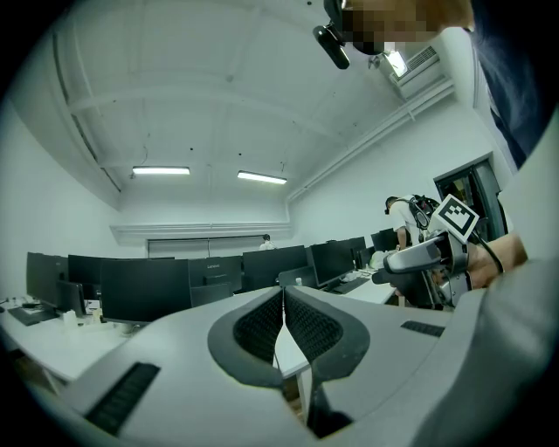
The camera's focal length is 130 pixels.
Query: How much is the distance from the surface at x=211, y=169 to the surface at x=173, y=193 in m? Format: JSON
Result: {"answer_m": 1.30}
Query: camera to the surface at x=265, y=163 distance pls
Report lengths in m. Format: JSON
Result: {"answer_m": 3.13}
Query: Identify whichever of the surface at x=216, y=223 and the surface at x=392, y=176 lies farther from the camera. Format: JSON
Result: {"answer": "surface at x=216, y=223"}
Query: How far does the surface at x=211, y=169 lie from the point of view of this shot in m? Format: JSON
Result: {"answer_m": 2.85}
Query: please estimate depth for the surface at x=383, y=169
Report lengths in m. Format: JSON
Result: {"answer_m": 2.02}
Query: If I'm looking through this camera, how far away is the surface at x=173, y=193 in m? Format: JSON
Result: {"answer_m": 2.92}
